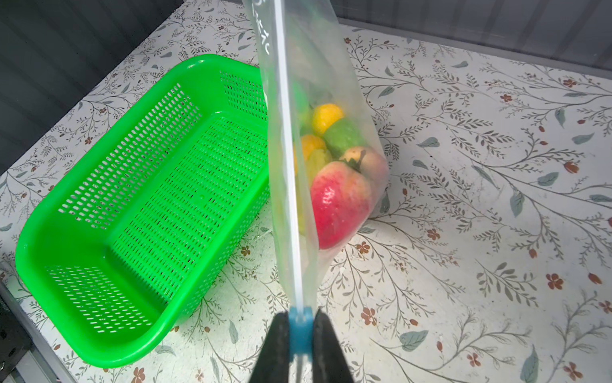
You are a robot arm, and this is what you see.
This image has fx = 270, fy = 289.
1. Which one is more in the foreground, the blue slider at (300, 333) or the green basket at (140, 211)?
Going with the blue slider.
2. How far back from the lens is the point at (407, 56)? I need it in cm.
It's 49.0 cm away.
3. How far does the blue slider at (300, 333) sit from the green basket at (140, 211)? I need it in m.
Just about 0.445 m.
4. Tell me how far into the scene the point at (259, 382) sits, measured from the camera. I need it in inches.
2.6 in or so.
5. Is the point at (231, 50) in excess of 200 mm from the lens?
yes
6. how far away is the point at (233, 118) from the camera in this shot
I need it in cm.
It's about 49.1 cm away.
